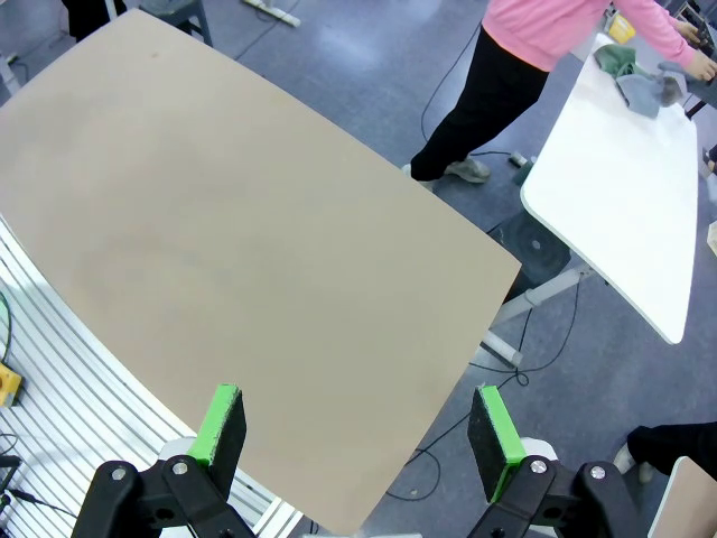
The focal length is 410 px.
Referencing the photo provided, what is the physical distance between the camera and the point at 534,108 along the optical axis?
2260 millimetres

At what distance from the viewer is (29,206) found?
23.45 inches

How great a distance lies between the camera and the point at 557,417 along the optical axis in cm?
161.9

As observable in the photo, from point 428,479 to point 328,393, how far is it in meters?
1.093

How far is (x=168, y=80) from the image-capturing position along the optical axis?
752mm

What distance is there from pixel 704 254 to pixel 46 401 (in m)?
3.570

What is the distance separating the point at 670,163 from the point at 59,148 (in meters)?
1.750

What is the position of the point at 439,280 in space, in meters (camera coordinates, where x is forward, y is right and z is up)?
(0.716, 0.142, -0.005)

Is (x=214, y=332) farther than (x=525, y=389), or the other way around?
(x=525, y=389)

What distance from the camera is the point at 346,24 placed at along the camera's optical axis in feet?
7.164

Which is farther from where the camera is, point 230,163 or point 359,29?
point 359,29

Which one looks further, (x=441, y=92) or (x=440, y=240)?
(x=441, y=92)

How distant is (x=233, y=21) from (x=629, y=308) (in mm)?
2831

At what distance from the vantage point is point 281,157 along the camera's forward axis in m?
0.735

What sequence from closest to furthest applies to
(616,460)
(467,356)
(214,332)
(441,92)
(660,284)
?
(214,332) → (467,356) → (660,284) → (616,460) → (441,92)

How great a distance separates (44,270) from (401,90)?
6.465 feet

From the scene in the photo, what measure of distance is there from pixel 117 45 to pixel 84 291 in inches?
25.53

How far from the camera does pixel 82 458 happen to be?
59.6cm

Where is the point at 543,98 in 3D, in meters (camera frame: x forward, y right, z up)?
(2.325, 1.220, 1.194)

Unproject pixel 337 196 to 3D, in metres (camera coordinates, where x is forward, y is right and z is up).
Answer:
(0.730, -0.041, 0.148)

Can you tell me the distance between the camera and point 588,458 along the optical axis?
1574 mm

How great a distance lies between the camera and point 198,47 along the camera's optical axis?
2.621 ft

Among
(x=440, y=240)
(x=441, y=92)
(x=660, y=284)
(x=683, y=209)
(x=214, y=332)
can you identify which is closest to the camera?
(x=214, y=332)
